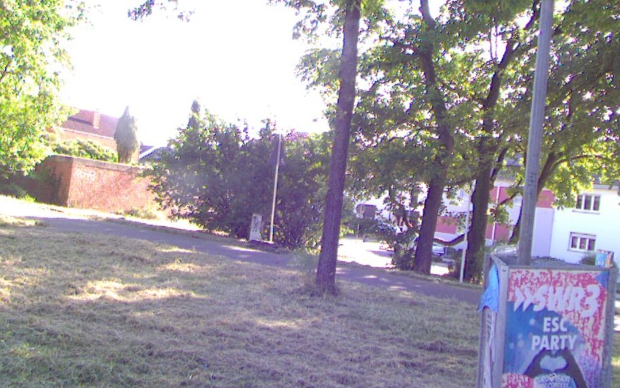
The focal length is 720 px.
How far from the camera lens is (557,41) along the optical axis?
3582 mm

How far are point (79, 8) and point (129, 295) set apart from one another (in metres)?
20.3

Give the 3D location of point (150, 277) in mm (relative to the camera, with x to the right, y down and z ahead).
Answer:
(-2249, 1123, 9986)

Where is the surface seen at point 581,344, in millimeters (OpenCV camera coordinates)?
(1311, 704, 3572)

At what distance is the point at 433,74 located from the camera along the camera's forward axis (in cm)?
2353

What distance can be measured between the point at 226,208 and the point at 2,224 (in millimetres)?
8827

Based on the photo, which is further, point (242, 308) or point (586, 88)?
point (586, 88)

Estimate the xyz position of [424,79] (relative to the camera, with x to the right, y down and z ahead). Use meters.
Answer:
(4.31, -4.20, 27.63)

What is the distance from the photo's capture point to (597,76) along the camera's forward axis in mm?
18570

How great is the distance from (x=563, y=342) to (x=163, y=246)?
1286cm

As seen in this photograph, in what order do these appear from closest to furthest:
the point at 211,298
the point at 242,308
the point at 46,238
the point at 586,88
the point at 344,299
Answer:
the point at 242,308, the point at 211,298, the point at 344,299, the point at 46,238, the point at 586,88

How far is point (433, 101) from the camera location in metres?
22.1

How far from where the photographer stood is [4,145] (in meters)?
31.1

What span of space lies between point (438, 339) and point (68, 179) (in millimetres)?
25391

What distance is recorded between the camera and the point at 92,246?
45.4ft

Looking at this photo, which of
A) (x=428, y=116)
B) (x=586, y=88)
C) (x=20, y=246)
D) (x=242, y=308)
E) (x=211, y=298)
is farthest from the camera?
(x=428, y=116)

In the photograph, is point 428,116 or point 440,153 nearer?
point 440,153

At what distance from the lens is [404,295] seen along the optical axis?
12.2 meters

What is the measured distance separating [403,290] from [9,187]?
2076 centimetres

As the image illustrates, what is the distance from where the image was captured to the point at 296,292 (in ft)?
34.3

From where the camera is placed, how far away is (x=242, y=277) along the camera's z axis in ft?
38.4

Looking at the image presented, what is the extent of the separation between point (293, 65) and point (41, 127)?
12920 millimetres

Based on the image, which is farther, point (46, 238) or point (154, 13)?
point (46, 238)
